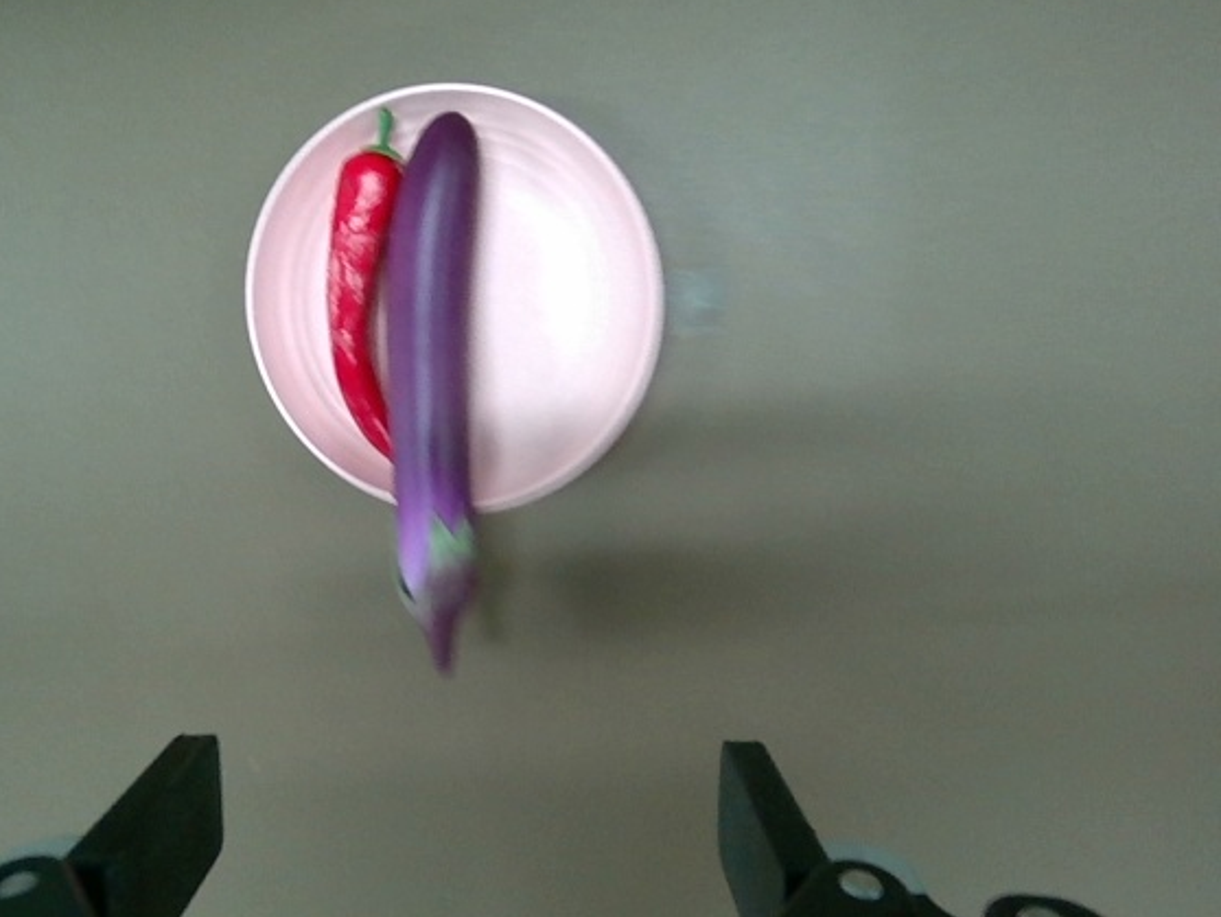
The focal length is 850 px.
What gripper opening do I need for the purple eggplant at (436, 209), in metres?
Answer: 0.036
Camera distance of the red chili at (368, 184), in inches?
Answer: 15.4
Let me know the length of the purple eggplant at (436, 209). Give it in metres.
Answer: 0.236
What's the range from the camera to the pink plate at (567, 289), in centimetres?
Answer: 40.6
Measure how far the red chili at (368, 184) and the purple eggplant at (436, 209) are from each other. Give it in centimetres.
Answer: 4.1
